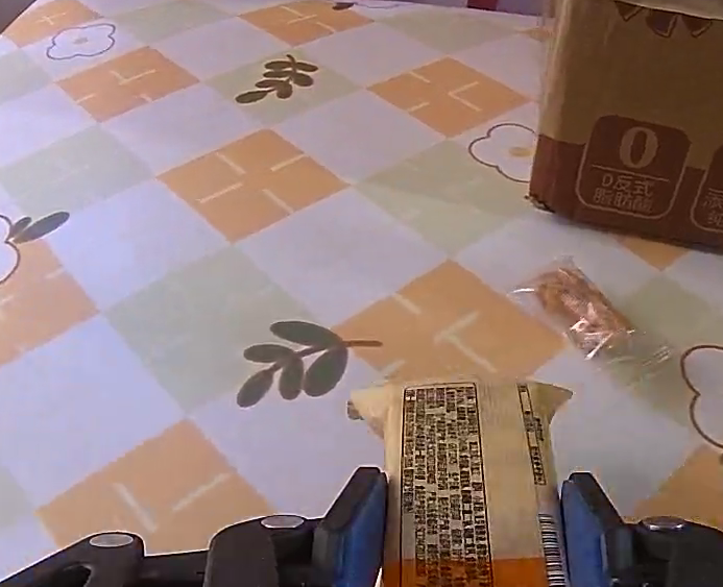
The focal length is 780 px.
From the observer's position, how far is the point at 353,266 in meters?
0.274

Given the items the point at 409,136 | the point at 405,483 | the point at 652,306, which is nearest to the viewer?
the point at 405,483

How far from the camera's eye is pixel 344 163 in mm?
314

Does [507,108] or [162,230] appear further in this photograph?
[507,108]

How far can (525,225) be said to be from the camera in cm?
29.0

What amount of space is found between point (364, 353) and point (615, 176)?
4.35 inches

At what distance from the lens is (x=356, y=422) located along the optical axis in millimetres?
228

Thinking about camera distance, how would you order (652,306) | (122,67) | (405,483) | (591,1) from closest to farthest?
(405,483) → (591,1) → (652,306) → (122,67)

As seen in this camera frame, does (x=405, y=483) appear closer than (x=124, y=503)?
Yes

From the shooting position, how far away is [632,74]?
0.238m

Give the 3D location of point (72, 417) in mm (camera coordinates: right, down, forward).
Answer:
(-89, 37, 227)

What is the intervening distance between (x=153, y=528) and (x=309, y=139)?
18.2 cm

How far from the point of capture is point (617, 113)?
0.818 ft

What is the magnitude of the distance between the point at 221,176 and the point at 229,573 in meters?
0.236

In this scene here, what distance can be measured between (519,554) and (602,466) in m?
0.097

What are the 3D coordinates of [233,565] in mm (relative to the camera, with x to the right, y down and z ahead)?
(-16, 33, 92)

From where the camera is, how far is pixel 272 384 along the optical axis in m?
0.238

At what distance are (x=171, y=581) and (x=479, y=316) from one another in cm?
17.8

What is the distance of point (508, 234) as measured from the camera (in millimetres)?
286

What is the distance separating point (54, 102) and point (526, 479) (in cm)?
30.3

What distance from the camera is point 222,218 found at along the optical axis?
0.952ft

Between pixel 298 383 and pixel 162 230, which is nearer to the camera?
pixel 298 383

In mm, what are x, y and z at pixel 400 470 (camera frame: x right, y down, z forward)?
(7, 34, 148)
